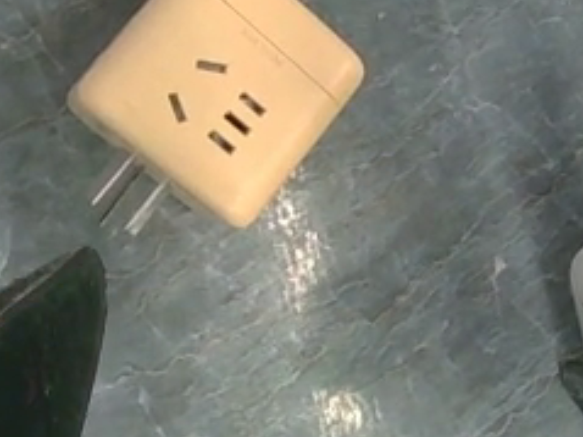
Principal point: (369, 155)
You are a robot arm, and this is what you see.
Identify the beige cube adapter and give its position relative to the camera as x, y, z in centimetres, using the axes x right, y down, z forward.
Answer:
(-3.9, -1.9, 24.4)
